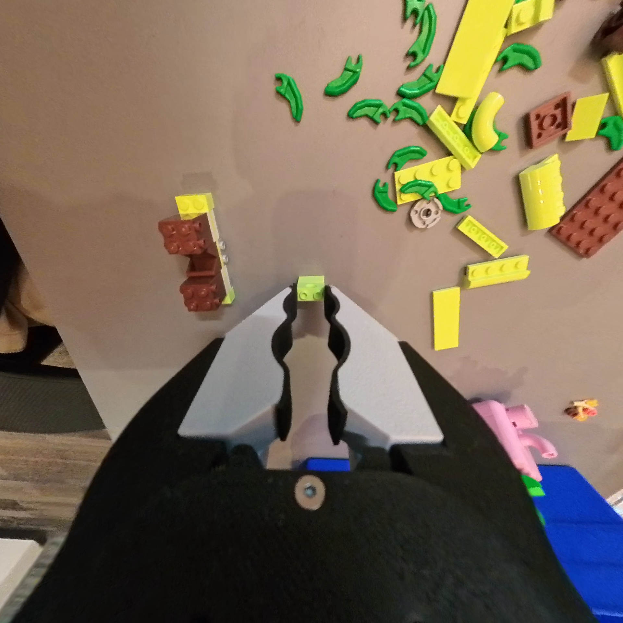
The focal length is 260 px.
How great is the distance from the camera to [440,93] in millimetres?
116

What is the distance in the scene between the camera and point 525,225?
0.15 m

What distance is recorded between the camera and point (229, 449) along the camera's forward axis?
6.3 centimetres

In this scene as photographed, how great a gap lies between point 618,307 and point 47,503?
2.85 meters

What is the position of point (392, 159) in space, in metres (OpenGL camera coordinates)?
(0.040, 0.076, -0.130)

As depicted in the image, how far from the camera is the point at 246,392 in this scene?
0.07m

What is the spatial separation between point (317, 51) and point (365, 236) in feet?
0.28

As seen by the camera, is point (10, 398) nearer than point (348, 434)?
No

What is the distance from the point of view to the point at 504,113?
0.402 feet

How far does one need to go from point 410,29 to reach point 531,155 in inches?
3.24

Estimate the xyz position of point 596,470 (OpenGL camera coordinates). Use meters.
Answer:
(0.288, -0.161, -0.264)

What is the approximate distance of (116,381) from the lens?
0.22 meters

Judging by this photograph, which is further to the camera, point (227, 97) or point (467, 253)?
point (467, 253)

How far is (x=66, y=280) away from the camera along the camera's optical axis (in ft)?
0.56

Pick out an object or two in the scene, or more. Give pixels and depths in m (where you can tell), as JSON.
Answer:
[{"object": "brown plate", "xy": [593, 219], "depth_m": 0.141}, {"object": "grey table", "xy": [135, 101], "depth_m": 0.123}, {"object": "small lime brick", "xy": [311, 287], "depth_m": 0.148}, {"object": "brown-and-lime sub-assembly", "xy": [199, 252]}]

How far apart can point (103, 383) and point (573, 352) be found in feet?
1.21

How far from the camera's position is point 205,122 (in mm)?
127

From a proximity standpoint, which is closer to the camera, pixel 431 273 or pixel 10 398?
pixel 431 273
